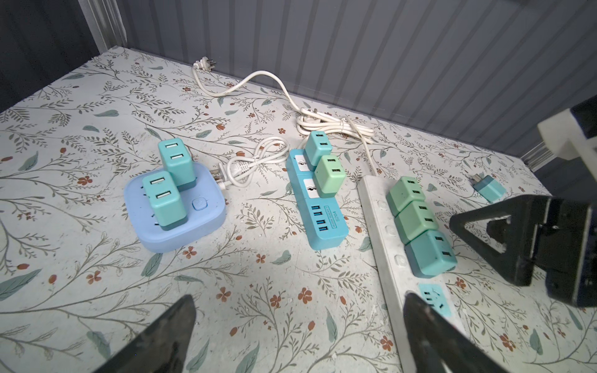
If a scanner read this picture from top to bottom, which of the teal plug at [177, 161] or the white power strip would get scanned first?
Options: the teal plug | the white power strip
the teal plug
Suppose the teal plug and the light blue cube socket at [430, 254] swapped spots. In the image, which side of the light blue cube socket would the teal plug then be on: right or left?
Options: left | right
right
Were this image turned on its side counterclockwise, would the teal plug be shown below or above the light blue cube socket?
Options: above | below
below
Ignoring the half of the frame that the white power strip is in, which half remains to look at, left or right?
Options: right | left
left
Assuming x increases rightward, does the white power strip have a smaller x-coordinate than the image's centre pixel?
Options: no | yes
no
